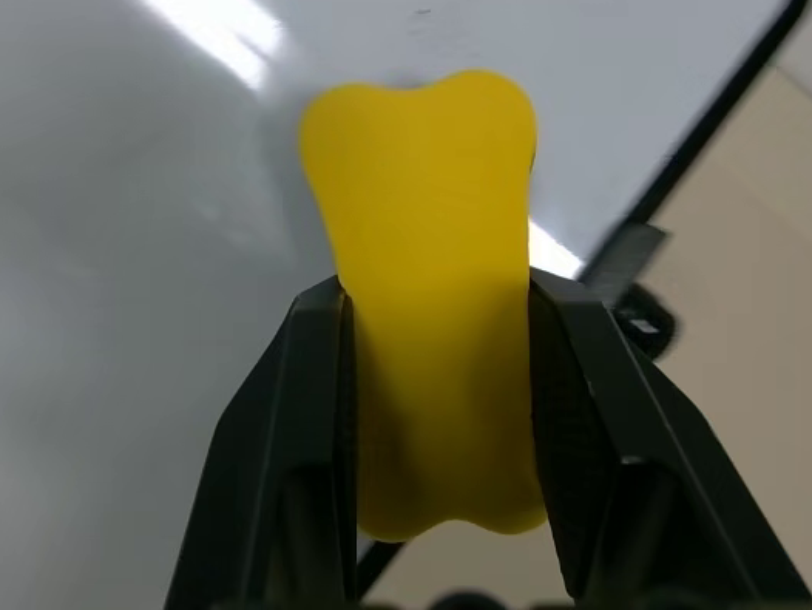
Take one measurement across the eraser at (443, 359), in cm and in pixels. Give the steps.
Real size ~ 6.3 cm
Edges: (412, 88), (462, 519)
Apparent size = sqrt((462 - 412)**2 + (519 - 88)**2) = 434 px
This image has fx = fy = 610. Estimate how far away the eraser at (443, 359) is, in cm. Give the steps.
Distance = focal length * real size / apparent size = 610 * 6.3 / 434 = 8.9 cm
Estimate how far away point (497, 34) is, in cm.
12.1
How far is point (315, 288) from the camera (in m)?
0.090
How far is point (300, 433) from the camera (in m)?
0.064
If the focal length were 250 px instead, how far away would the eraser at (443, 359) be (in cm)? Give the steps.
Distance = focal length * real size / apparent size = 250 * 6.3 / 434 = 3.6 cm
